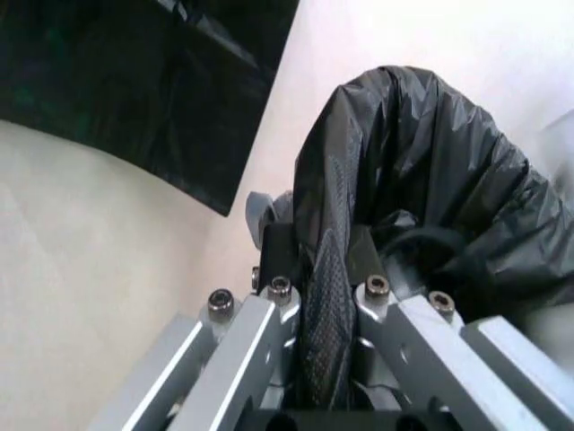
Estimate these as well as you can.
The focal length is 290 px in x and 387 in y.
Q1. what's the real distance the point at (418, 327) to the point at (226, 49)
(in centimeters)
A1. It comes to 22.5 cm.

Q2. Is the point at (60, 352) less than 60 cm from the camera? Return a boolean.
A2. True

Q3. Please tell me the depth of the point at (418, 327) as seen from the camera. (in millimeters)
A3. Roughly 74 mm from the viewpoint.

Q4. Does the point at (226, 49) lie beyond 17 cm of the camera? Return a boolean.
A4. True

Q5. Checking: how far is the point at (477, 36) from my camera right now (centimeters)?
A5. 47.5 cm from the camera.

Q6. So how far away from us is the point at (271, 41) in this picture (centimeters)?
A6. Roughly 25.3 cm from the viewpoint.

